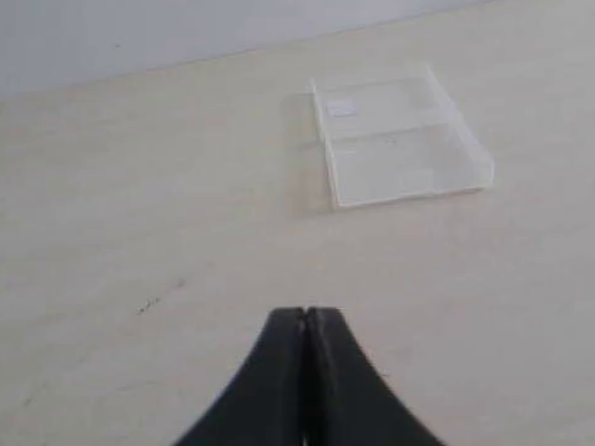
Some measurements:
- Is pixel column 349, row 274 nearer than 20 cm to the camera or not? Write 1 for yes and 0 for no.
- 0
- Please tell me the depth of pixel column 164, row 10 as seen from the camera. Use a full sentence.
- Seen from the camera, pixel column 164, row 10 lies at a depth of 61.0 cm.
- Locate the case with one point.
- column 396, row 142
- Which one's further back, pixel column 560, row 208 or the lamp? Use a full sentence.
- I don't see the lamp anywhere in the frame.
